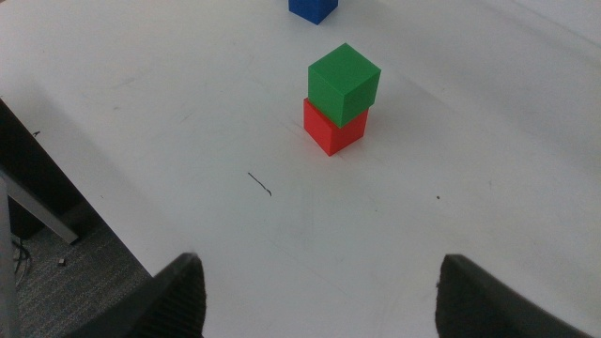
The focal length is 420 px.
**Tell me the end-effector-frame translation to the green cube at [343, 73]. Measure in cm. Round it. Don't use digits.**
right: three centimetres, up: two centimetres and forward: thirty-one centimetres

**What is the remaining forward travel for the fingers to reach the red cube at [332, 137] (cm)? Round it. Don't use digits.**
thirty-three centimetres

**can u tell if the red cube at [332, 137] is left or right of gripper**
right

